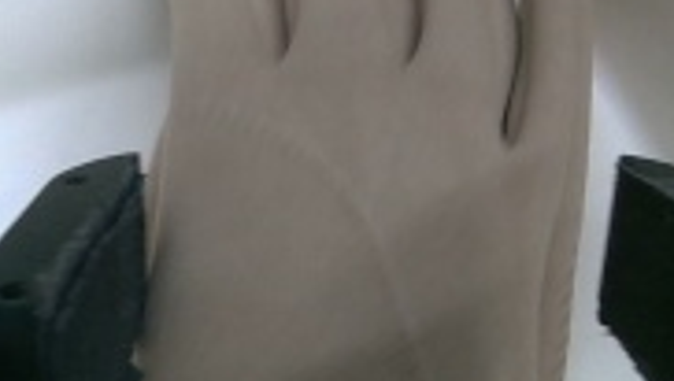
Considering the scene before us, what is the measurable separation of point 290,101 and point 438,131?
28 millimetres

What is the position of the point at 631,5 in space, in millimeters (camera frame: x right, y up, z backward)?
(70, 44, -193)

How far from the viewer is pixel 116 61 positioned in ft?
0.588

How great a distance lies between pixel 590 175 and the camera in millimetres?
187

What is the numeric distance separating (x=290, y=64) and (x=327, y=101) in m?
0.012

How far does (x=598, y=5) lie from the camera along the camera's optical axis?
0.200 m

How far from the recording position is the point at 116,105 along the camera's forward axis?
17.6 cm

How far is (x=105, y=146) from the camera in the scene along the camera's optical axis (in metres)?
0.173

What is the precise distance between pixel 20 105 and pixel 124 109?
2.2 centimetres

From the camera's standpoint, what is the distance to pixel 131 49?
0.181 metres

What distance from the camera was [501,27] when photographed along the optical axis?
16.5 centimetres

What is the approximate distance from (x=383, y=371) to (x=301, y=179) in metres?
0.038

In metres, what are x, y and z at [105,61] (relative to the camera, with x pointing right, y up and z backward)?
(-0.052, 0.029, -0.179)

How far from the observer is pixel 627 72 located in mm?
197

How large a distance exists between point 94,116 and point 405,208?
7.7 centimetres

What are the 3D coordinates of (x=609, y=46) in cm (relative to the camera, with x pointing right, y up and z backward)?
(6.7, 3.6, -19.9)

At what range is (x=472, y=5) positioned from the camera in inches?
6.48
